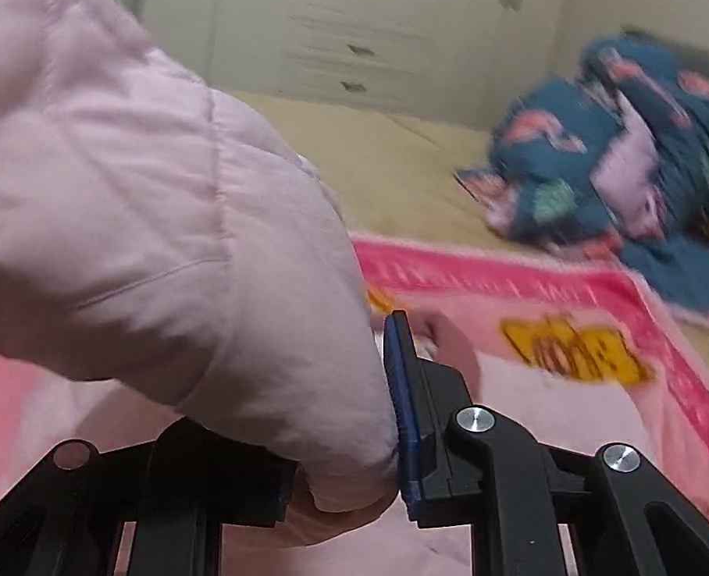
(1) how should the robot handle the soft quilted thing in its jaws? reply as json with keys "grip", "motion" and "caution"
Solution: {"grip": "pinch a thick fold of the fabric firmly", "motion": "lift or fold it slowly and smoothly", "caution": "avoid snagging the fabric or dragging the blanket underneath"}
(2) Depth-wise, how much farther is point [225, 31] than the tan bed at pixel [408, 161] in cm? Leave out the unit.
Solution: 91.3
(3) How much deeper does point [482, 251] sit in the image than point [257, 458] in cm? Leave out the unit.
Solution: 72.0
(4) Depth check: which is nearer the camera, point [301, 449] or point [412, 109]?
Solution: point [301, 449]
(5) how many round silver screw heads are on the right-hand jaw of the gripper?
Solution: two
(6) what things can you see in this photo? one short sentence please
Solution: a black gripper holding a pale pink quilted item, a pink blanket with yellow designs, a bundled teal patterned cover, a yellowish bed surface and some pale drawers.
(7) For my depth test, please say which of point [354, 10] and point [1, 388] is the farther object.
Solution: point [354, 10]
